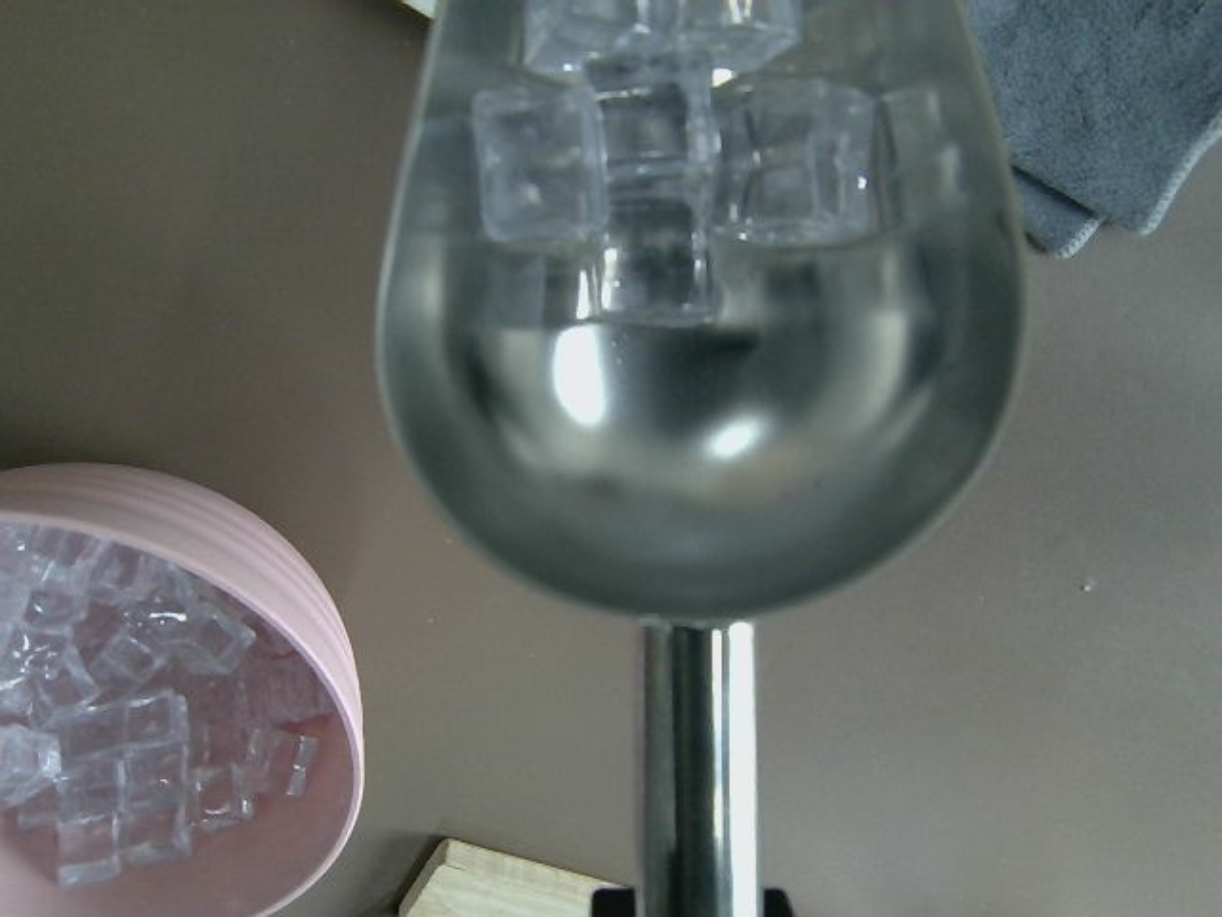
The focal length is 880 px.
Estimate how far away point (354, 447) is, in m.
0.354
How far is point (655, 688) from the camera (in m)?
0.085
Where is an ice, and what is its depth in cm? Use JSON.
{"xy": [537, 134], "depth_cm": 10.7}
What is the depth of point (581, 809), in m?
0.459
